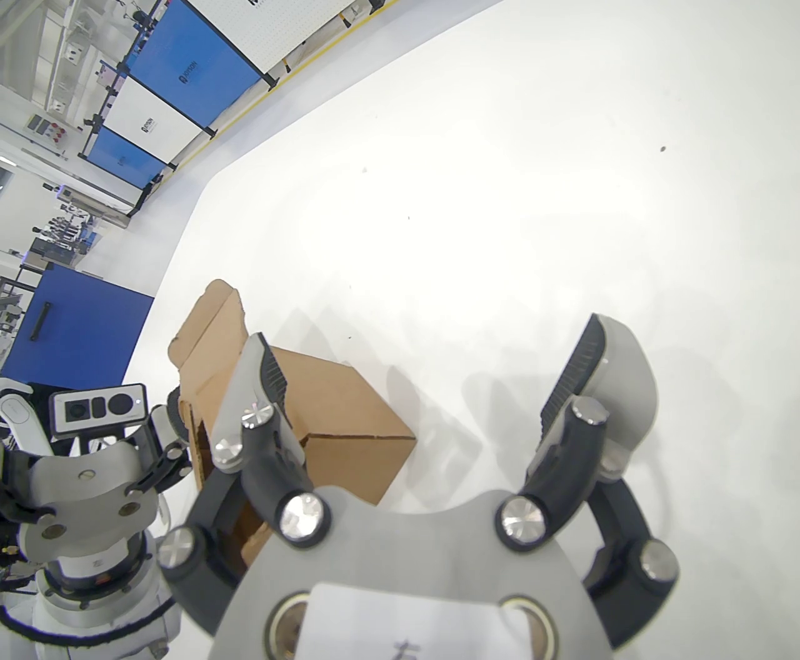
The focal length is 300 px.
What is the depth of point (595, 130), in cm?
19.1
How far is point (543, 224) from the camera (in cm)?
18.8
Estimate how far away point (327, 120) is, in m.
0.421
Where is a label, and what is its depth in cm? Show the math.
Pixel: (400, 632)
Edge pixels: (302, 621), (530, 621)
Span in the image = 530 - 302 = 228 px
Real span ~ 3.5 cm
Depth = focal length * real span / span in the image = 300 * 3.5 / 228 = 4.6 cm
